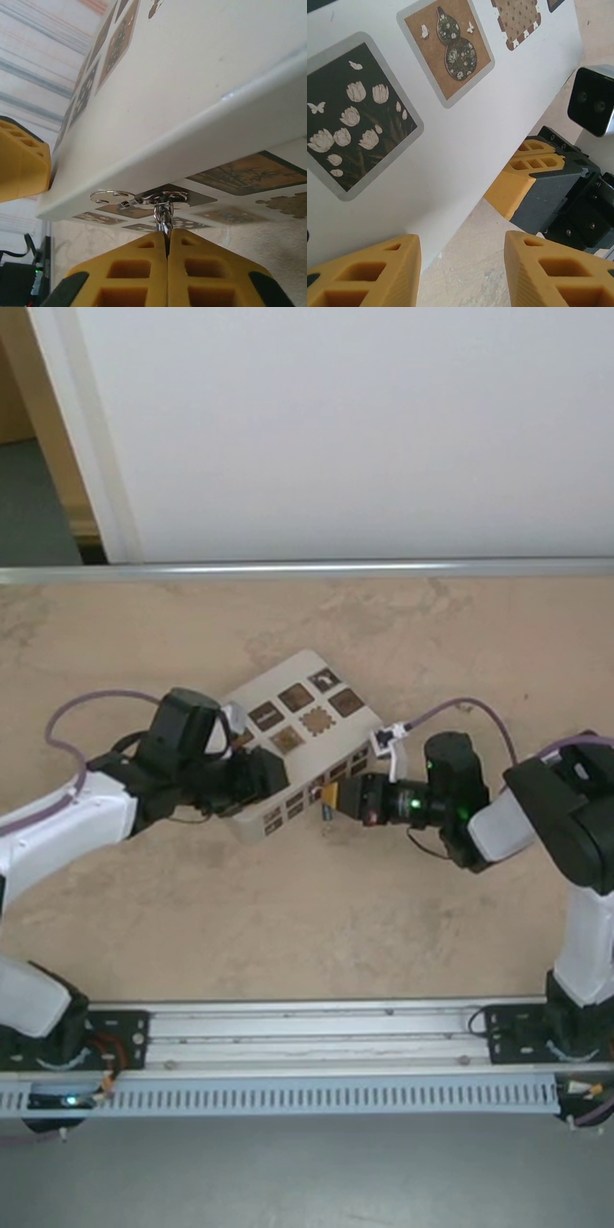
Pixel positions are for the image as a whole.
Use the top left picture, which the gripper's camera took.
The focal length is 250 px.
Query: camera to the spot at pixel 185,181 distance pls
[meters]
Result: about 0.077 m
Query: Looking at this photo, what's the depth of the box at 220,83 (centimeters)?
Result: about 4.7 cm
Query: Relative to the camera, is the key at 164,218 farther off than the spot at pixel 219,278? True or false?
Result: true
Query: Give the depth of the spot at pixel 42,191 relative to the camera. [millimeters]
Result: about 141 mm
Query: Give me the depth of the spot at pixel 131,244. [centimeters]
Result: about 8.0 cm
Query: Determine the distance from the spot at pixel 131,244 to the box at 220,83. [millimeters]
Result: about 57 mm
